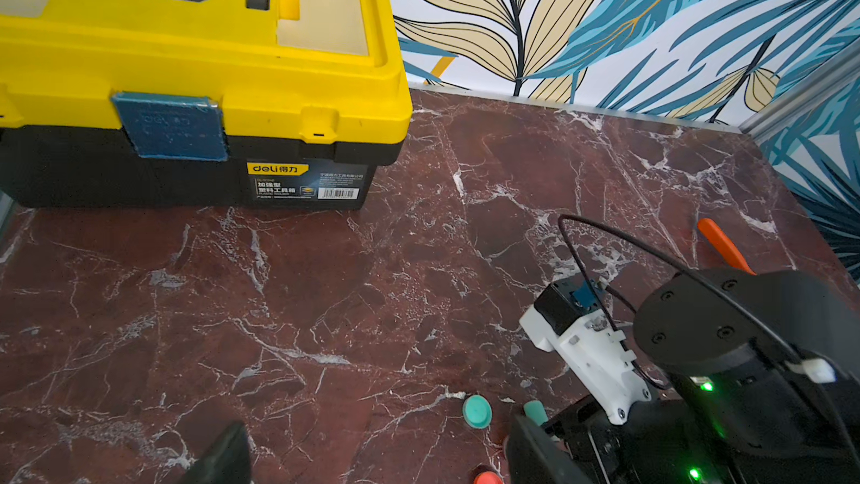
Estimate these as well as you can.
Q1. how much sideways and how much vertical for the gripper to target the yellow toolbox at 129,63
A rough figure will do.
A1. The offset is 6 inches left and 3 inches up.

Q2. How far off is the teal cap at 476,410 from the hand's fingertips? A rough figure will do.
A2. About 11 inches straight-line.

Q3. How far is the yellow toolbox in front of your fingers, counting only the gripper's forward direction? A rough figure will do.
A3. Approximately 8 inches.

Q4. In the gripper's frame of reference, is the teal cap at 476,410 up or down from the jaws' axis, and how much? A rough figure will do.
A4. The up/down offset of the teal cap at 476,410 from the tool axis, in the gripper frame, is 8 inches down.

